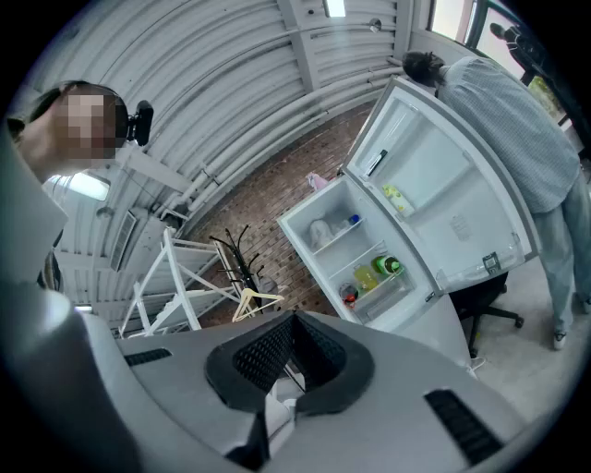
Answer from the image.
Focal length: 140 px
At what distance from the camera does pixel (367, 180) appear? About 1.8 feet
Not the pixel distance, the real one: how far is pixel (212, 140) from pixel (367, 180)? About 5.3 feet
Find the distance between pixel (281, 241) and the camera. About 4.3 feet
